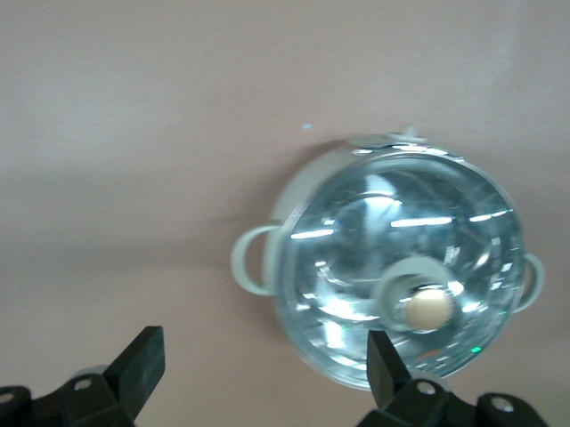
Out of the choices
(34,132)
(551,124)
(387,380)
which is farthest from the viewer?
(551,124)

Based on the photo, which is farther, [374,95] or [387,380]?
[374,95]

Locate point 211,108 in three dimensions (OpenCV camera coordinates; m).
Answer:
(-0.090, -0.129, 0.408)

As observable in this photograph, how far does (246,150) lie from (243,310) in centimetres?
21.4

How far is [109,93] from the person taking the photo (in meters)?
0.399

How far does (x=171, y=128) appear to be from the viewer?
16.19 inches

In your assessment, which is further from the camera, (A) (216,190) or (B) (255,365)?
(B) (255,365)

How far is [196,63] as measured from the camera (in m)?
0.396

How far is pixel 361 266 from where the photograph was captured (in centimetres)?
41.8

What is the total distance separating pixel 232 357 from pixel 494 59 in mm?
513

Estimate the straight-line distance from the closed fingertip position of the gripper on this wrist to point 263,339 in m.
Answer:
0.337

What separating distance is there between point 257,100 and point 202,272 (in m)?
0.229

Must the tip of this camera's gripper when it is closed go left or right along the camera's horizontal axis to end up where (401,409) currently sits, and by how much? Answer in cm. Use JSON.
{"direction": "right", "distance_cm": 4.1}

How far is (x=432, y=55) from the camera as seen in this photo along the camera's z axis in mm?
407

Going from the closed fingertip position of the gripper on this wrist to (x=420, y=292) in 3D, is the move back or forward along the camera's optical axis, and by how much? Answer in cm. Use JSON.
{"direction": "forward", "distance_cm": 10.6}

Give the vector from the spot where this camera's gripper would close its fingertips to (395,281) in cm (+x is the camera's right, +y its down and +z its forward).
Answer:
(10.1, -0.8, 12.6)

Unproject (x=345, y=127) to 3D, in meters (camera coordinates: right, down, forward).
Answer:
(0.070, -0.109, 0.421)

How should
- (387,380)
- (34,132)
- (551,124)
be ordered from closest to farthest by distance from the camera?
1. (387,380)
2. (34,132)
3. (551,124)

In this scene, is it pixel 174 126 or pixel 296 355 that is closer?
pixel 174 126

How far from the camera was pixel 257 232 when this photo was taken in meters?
0.321

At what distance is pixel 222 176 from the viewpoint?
0.427 metres

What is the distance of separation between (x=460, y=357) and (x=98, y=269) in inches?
17.32

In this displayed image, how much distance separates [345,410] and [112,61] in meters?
0.564

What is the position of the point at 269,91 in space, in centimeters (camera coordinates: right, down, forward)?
(-2.2, -14.9, 40.7)

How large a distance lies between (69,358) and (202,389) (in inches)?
7.40

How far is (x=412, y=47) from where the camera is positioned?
40.4 centimetres

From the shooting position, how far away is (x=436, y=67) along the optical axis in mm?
410
